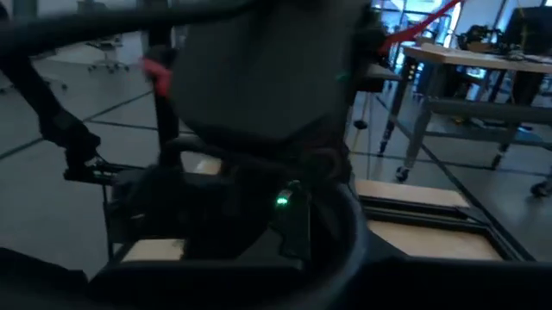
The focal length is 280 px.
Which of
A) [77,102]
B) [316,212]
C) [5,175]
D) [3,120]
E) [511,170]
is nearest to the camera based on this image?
[316,212]

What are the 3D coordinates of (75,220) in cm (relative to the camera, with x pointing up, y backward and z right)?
(-34.8, -151.4, -111.0)

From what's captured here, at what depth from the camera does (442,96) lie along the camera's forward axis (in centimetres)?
214.7

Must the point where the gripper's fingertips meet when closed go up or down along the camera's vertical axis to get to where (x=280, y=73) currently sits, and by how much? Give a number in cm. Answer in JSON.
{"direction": "up", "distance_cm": 4.6}

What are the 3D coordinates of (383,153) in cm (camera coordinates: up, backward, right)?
(2.8, -283.5, 106.2)

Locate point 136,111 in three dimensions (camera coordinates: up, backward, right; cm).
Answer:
(49.8, -307.7, -156.7)

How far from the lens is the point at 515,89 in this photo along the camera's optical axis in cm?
238.7

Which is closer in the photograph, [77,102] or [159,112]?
[159,112]

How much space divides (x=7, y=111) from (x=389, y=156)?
377.2 centimetres

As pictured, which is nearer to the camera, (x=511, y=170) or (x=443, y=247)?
(x=443, y=247)

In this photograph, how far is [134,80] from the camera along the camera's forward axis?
4249mm

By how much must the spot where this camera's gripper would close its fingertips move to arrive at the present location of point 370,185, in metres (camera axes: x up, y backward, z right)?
(-0.062, -0.662, 0.242)

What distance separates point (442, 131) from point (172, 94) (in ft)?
8.634

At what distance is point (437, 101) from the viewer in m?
2.056

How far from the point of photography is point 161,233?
132mm

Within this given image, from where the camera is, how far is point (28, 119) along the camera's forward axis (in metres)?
2.572

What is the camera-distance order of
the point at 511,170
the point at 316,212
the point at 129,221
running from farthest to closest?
1. the point at 511,170
2. the point at 129,221
3. the point at 316,212

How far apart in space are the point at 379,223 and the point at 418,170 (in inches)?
90.56

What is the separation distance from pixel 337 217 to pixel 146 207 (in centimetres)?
9.2

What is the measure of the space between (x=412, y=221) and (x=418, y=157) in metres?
2.561

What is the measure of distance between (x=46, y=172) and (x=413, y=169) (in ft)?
9.748

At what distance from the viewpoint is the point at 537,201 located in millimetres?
2321

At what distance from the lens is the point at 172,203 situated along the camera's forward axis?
13.4 centimetres

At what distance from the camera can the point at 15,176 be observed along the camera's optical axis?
1.822 metres

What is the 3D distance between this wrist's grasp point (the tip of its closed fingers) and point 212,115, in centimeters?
4.9

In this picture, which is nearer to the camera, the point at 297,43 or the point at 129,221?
the point at 297,43

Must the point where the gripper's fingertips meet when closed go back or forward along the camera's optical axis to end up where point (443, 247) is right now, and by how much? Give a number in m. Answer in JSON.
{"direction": "forward", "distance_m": 0.472}
